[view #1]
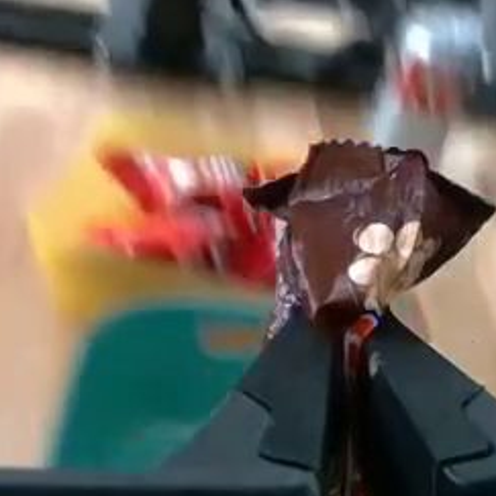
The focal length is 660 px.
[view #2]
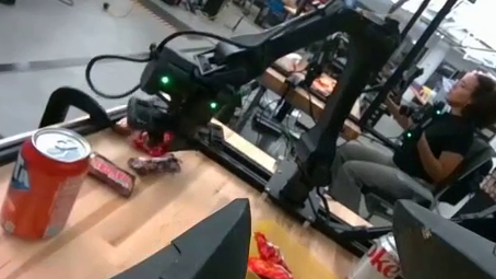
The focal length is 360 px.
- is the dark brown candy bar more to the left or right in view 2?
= left
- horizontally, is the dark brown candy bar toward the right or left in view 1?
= right
